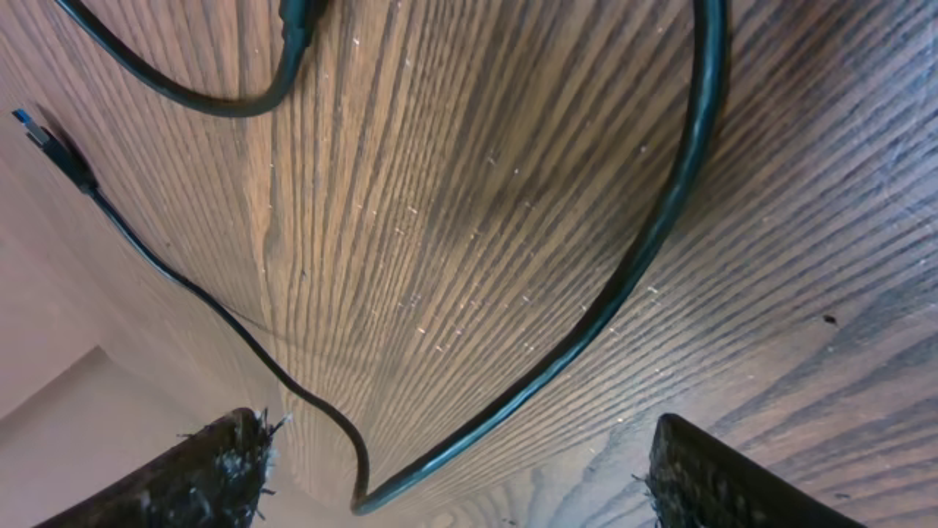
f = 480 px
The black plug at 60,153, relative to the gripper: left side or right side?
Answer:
left
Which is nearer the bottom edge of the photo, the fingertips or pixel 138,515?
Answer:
pixel 138,515
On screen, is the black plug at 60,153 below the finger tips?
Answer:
no
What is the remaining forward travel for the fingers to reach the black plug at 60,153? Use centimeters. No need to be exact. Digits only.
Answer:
16
